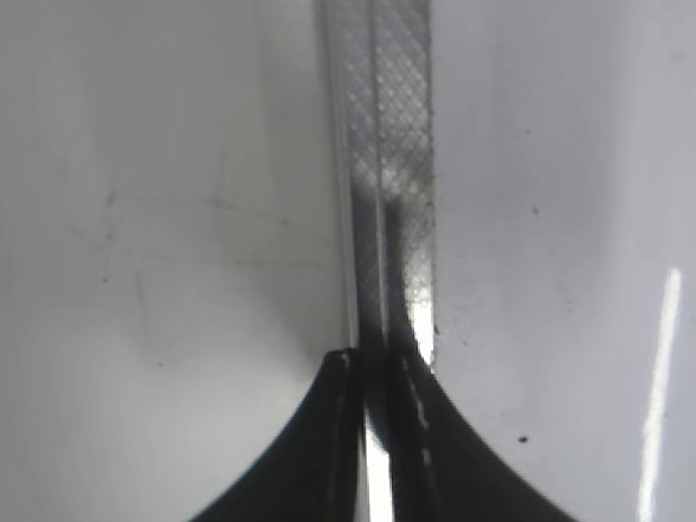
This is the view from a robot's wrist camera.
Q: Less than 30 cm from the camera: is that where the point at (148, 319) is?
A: Yep
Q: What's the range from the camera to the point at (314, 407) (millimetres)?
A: ~96 mm
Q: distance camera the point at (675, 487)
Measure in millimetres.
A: ~135 mm
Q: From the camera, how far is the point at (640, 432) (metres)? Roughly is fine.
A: ~0.13 m
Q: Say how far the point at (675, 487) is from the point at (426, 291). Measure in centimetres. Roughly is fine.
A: ~8 cm
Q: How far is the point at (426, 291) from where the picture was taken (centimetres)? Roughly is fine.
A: ~11 cm
